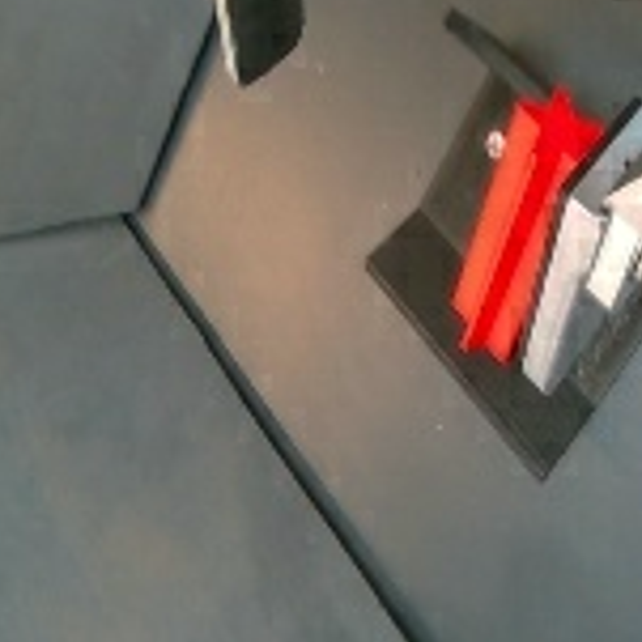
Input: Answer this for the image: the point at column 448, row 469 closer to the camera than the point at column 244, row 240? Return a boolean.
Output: True
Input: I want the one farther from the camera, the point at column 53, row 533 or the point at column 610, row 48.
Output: The point at column 53, row 533, it's more distant.
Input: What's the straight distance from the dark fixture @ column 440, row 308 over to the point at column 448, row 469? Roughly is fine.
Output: I get 8 cm.
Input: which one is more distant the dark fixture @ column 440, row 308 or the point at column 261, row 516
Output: My answer is the point at column 261, row 516.
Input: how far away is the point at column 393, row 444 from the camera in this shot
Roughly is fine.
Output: The camera is 38 cm from the point at column 393, row 444.
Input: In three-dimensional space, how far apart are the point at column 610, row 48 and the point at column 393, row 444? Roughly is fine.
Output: Best guess: 19 cm.
